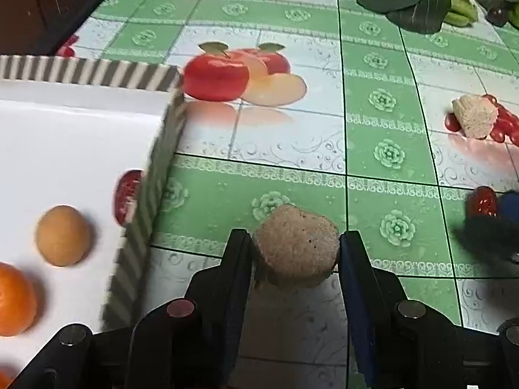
**Question:** If someone at the camera is told to take the leftmost of the two, which do they pick, the round beige chunk seen at (296, 256) or the brown round fruit seen at (63, 235)?
**Answer:** the brown round fruit

**Question:** Where should a highlight box go to cover the brown round fruit seen at (63, 235), right or left?
**Answer:** left

